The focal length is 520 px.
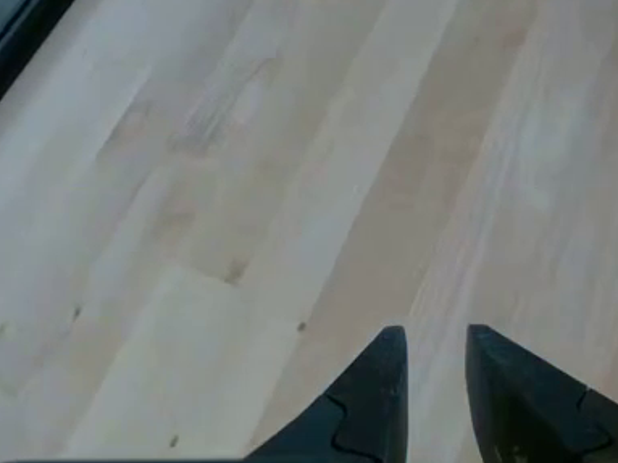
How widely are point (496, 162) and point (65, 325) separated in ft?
0.83

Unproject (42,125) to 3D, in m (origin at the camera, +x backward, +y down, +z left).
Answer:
(-0.392, -0.073, 0.182)

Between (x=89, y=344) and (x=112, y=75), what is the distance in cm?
19.3

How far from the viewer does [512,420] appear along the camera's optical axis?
73 millimetres

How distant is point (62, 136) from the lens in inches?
14.94

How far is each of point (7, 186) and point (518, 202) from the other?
32.8cm

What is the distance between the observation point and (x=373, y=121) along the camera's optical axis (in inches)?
11.82

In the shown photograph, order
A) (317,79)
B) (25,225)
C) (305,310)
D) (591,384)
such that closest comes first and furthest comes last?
(591,384), (305,310), (317,79), (25,225)

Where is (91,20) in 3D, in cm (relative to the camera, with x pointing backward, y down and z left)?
(-42.6, -15.9, 16.2)

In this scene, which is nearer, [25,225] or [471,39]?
[471,39]

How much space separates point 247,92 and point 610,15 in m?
0.22

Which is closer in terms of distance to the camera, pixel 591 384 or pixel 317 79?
pixel 591 384

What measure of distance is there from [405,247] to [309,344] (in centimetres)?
6.8

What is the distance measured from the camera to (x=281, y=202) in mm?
298

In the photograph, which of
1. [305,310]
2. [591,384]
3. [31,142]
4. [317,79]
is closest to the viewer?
[591,384]

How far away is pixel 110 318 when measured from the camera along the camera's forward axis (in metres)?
0.30

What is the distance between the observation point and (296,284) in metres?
0.27

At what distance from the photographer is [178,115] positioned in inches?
13.87

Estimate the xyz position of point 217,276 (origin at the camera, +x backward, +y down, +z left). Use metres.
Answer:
(-0.291, 0.025, 0.048)

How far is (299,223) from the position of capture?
0.29 m

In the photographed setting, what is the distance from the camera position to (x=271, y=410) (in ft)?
0.82

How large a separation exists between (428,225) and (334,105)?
0.325ft

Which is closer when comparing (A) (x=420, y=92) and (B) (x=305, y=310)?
(B) (x=305, y=310)
